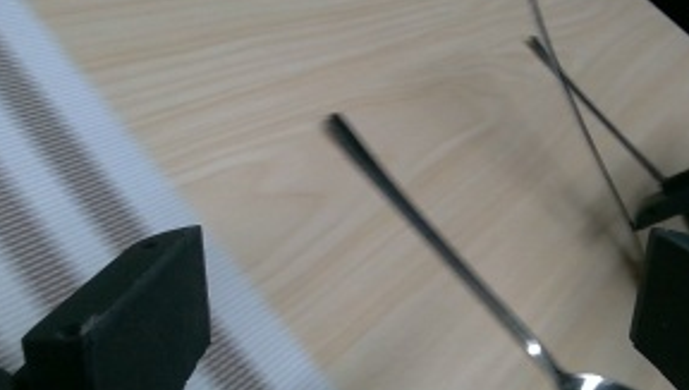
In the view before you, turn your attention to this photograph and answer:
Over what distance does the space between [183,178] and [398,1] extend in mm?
182

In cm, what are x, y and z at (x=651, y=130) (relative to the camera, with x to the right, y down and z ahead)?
(20.2, -4.2, 32.9)

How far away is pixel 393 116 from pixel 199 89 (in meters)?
0.085

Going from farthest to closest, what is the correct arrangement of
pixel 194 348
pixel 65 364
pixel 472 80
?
pixel 472 80
pixel 194 348
pixel 65 364

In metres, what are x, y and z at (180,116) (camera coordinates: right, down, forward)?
(-0.058, -0.028, 0.192)

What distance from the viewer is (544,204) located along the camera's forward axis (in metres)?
0.241

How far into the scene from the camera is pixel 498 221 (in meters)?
0.222

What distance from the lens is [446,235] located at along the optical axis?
0.205 m

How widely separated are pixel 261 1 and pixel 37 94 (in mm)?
113

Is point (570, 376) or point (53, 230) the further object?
point (570, 376)

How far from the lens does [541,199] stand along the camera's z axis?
243 mm

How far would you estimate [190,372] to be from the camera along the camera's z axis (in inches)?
3.54

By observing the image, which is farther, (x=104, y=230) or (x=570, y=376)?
(x=570, y=376)

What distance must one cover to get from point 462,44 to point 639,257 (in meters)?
0.150

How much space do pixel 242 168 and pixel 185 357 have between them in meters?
0.106

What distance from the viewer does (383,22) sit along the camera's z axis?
0.917 feet

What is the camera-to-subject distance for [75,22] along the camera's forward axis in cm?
19.9

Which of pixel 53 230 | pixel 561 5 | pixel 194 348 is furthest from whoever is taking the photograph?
pixel 561 5

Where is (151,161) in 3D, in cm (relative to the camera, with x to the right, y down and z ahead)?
(-6.3, -1.1, 17.6)

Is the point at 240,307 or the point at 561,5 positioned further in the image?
the point at 561,5

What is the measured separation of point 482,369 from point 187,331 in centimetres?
11.9

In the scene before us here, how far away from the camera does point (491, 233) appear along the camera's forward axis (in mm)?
216

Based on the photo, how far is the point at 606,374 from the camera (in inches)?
7.61
